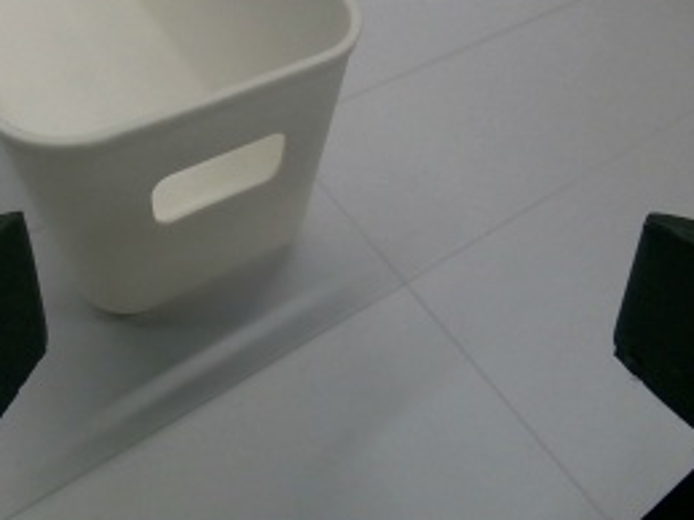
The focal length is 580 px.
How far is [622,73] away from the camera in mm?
317

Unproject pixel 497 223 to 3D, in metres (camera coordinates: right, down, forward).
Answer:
(0.061, -0.015, 0.249)

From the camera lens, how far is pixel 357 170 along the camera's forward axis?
25.4 centimetres

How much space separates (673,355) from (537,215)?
0.584ft

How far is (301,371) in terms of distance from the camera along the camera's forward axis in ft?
0.654

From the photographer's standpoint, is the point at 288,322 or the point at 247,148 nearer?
the point at 288,322

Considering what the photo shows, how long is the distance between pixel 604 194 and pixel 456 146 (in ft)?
0.222

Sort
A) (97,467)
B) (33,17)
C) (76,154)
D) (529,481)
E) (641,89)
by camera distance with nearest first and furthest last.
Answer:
(76,154)
(97,467)
(529,481)
(33,17)
(641,89)

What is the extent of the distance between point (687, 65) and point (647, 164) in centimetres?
8.7

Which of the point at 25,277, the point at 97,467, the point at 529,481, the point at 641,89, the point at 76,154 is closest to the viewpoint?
the point at 25,277

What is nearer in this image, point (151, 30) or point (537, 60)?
point (151, 30)

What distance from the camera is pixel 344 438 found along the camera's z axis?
0.189 m

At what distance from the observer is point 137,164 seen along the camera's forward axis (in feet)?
0.437

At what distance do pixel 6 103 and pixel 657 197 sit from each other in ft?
0.949

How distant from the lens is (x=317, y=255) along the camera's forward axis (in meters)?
0.226

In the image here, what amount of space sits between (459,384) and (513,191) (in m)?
0.097

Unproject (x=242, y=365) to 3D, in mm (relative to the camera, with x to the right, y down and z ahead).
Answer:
(-36, 36, 196)

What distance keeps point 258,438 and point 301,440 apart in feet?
0.046

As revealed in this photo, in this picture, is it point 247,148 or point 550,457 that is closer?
point 550,457

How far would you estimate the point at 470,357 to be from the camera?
21.3cm

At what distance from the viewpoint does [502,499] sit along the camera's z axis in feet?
0.614

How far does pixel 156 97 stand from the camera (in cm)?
25.5

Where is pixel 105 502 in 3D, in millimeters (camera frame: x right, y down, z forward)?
(-72, 73, 165)
